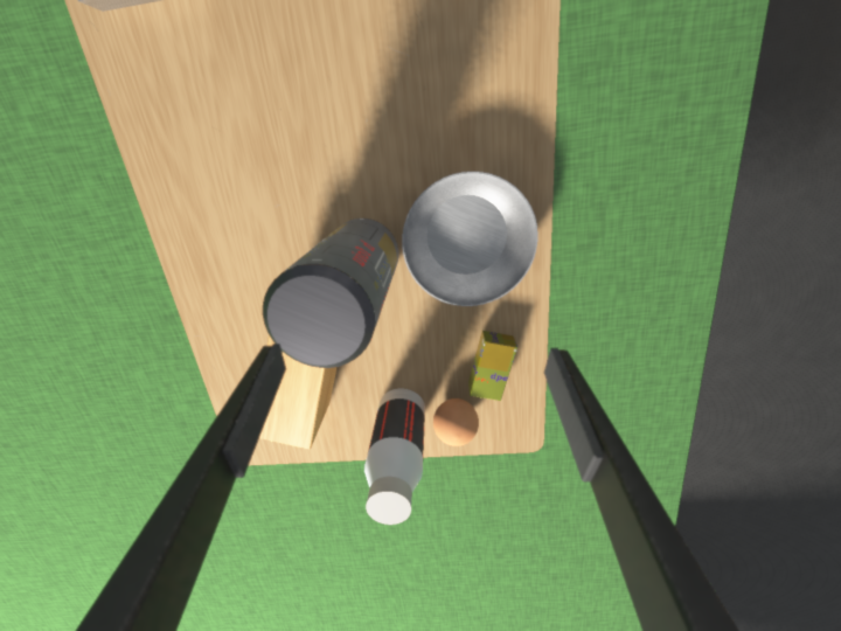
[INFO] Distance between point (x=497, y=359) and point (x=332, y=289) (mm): 177
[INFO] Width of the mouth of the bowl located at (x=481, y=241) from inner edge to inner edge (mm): 91
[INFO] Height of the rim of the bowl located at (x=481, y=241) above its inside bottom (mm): 25
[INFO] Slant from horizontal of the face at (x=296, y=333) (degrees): 0
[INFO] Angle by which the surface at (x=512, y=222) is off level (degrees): 41
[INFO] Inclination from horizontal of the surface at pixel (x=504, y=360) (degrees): 0
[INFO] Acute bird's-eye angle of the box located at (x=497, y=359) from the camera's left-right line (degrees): 80
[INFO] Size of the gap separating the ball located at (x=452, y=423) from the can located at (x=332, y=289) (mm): 116
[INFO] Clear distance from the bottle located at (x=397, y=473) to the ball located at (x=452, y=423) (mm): 7
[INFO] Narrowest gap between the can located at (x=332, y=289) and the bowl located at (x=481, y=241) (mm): 6
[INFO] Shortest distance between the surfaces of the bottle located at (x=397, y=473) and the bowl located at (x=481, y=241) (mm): 100
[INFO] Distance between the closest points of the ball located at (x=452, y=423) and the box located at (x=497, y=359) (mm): 10
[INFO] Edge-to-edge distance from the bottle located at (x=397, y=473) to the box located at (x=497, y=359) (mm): 45
